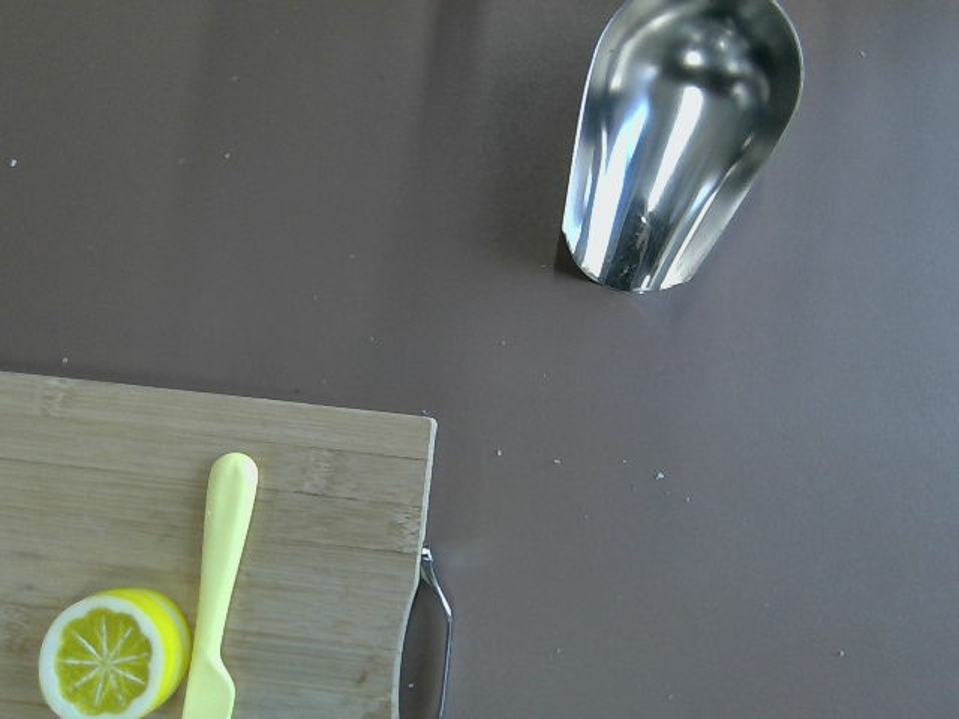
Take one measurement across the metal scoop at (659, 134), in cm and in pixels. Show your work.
Actual span ≈ 9.1 cm
Edges: (578, 113), (765, 163)
Apparent span = √((765 - 578)² + (163 - 113)²) = 194 px
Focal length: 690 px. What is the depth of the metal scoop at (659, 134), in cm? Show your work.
Distance from the camera = focal length · actual span / apparent span = 690 · 9.1 / 194 = 32.4 cm
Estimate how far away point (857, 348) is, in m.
0.349
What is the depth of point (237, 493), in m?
0.322
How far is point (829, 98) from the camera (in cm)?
35.9
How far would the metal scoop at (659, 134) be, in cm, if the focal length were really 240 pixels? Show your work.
Distance from the camera = focal length · actual span / apparent span = 240 · 9.1 / 194 = 11.3 cm
